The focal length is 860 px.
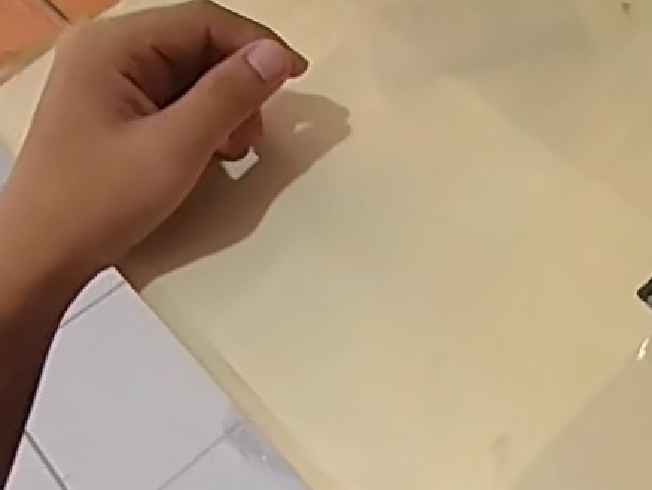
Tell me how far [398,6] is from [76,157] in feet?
0.569

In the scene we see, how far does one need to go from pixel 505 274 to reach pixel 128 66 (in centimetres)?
15.9

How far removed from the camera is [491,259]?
33.3 cm

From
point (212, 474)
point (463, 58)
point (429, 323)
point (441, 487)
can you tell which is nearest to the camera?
point (441, 487)

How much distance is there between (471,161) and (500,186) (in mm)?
18

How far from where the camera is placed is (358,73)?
15.58 inches

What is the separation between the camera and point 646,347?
11.70 inches

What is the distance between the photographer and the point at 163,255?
370mm

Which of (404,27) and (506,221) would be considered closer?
(506,221)

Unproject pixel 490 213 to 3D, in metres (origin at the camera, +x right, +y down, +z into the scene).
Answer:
(0.067, -0.013, 0.345)

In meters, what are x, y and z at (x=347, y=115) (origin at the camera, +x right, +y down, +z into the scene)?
(0.010, -0.058, 0.385)

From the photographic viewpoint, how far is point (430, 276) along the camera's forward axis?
335 mm

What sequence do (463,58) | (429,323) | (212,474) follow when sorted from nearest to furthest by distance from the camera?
(429,323) < (463,58) < (212,474)

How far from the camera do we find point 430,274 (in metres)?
0.335

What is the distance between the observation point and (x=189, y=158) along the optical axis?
0.327 m

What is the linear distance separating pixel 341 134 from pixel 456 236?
75mm

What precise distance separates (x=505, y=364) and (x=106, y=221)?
0.489ft

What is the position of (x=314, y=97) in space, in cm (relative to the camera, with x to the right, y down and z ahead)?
(-0.4, -6.7, 39.3)

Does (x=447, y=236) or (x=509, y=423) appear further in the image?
(x=447, y=236)

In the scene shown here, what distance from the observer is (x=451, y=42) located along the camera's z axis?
39.6cm

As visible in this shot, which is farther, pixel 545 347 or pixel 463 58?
pixel 463 58

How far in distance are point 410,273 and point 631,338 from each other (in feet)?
0.290

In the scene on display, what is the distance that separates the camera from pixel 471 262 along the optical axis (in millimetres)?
334
